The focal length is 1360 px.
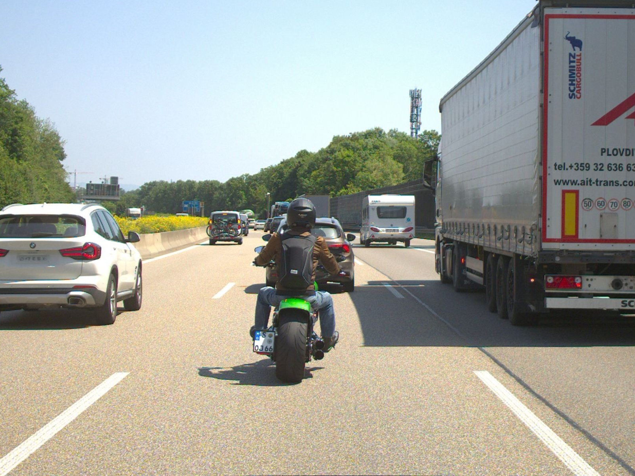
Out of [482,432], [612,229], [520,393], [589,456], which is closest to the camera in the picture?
[589,456]

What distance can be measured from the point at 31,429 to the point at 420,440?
9.03 feet

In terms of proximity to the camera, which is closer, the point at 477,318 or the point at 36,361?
the point at 36,361

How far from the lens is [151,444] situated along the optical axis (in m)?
8.92

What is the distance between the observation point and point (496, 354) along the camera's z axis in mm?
14925

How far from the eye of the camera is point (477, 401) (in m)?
11.0

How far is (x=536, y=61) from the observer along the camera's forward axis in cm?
1743

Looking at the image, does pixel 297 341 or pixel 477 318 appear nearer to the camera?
pixel 297 341

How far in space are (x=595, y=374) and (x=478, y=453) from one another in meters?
4.66

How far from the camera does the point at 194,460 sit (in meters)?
8.45

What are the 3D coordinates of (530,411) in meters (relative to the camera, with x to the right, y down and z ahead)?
(1.65, 1.34, 10.52)

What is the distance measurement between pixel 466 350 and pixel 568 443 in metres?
6.28

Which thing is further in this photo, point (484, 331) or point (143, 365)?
point (484, 331)

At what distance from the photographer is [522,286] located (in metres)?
19.2

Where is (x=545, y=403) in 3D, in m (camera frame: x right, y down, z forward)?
(1.85, 1.33, 10.99)

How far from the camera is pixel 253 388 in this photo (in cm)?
1180

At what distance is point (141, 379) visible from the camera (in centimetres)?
1255

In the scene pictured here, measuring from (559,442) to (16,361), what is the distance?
22.7 feet

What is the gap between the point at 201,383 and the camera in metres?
12.2

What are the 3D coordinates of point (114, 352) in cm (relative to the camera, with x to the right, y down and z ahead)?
(-224, 125, 1502)

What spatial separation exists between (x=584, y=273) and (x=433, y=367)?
4358mm

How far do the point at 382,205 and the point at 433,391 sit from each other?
53.9 m

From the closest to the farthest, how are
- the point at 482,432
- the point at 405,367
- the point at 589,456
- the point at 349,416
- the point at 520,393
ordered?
1. the point at 589,456
2. the point at 482,432
3. the point at 349,416
4. the point at 520,393
5. the point at 405,367
